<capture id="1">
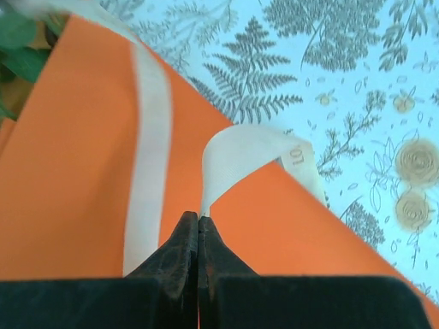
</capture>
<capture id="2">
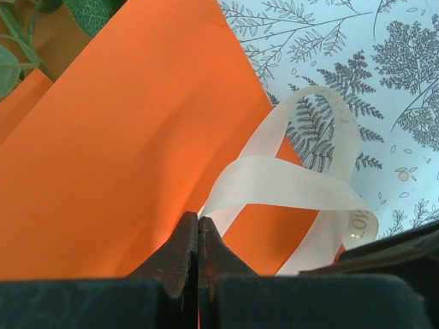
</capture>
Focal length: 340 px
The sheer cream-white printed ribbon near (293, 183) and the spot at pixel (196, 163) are 59 millimetres apart.
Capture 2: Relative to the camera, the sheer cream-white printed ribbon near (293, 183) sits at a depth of 176 millimetres.
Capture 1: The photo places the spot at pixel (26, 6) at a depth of 272 millimetres.
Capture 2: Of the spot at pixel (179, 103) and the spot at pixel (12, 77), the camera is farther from the spot at pixel (179, 103).
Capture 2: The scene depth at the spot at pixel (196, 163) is 201 millimetres.
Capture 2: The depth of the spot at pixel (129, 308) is 31 millimetres.
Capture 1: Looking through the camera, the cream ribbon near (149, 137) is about 255 millimetres away.
